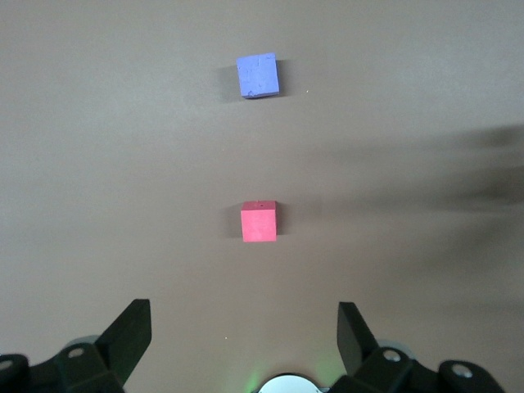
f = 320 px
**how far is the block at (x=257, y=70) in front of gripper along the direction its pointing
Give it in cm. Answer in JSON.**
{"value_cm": 36}

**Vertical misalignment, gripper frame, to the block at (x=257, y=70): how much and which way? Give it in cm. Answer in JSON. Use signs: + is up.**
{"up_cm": 24}

